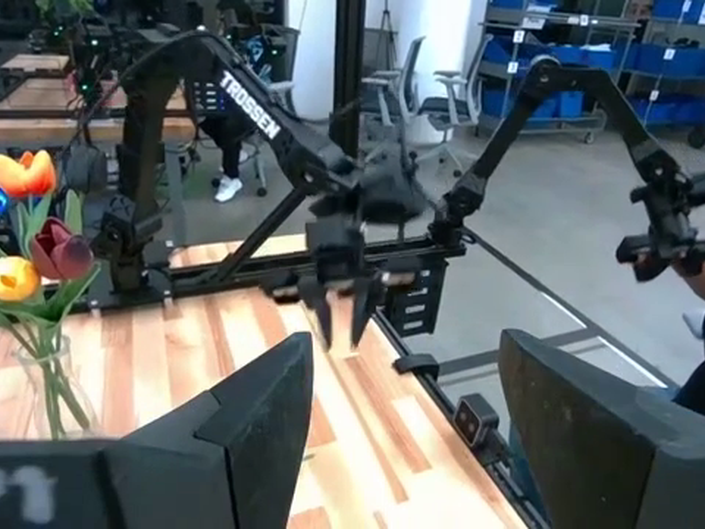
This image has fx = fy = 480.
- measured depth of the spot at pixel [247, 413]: 0.068 meters
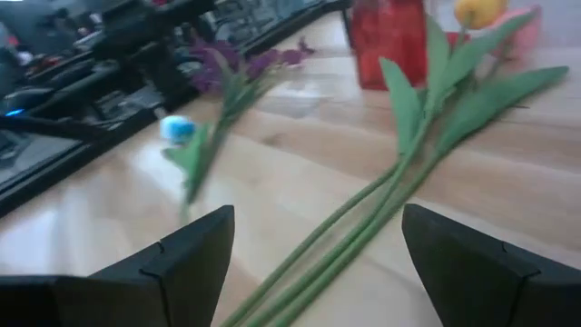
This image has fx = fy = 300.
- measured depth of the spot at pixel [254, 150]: 0.265 meters
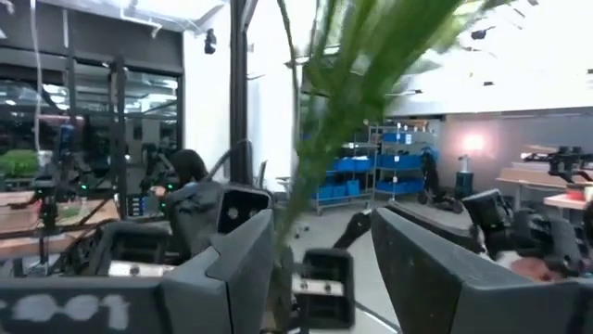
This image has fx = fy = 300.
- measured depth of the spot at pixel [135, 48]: 4.177 meters
